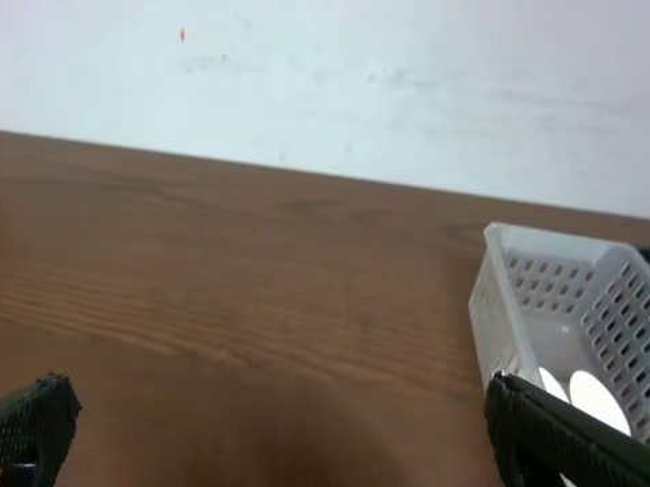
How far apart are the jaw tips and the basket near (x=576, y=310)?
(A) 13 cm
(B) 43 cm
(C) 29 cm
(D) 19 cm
B
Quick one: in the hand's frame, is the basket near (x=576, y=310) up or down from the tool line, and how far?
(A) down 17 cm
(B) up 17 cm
A
